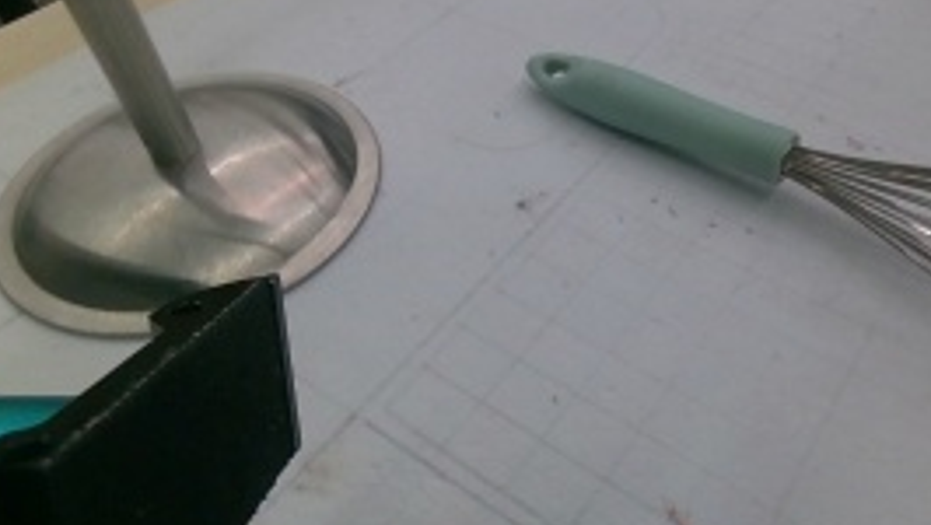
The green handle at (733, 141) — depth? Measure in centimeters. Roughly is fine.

30 cm

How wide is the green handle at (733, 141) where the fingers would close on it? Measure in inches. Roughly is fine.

1 in

